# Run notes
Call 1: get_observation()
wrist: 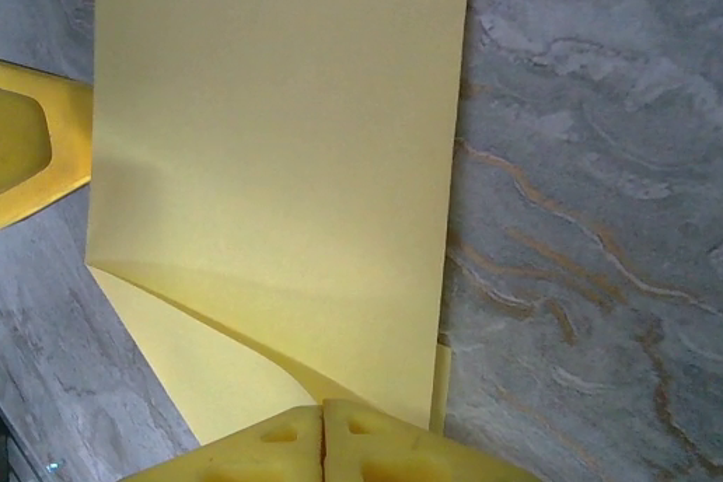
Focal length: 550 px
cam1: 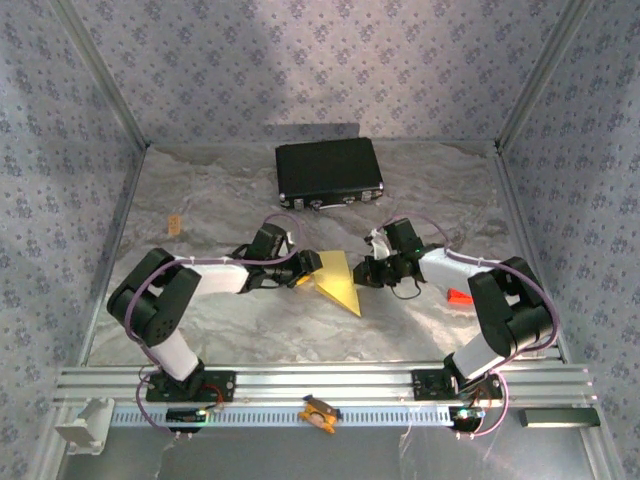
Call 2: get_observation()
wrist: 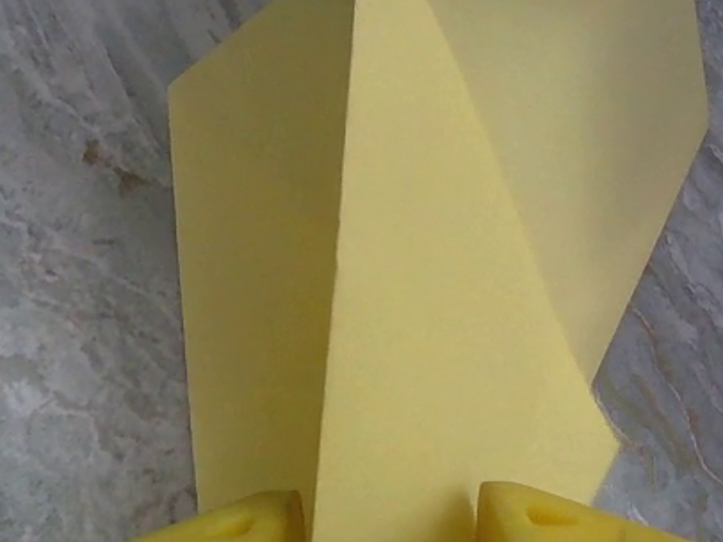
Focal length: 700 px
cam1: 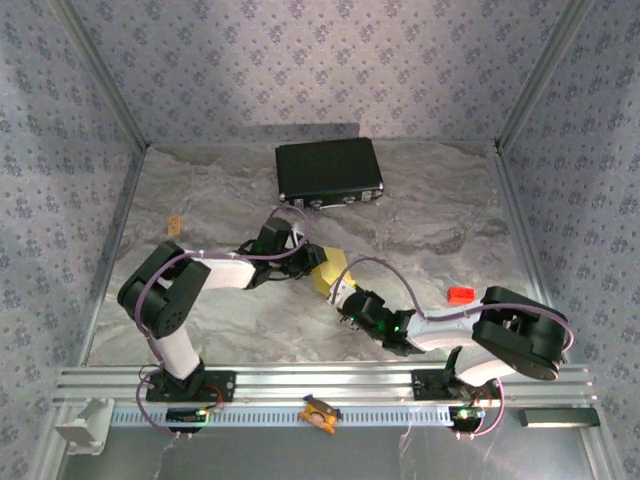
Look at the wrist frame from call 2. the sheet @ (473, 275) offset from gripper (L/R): 11 mm right
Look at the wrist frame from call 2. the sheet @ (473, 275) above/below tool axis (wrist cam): 30 mm up
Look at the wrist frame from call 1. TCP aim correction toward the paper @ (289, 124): 8 mm left / 38 mm up
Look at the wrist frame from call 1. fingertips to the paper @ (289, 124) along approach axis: 55 mm
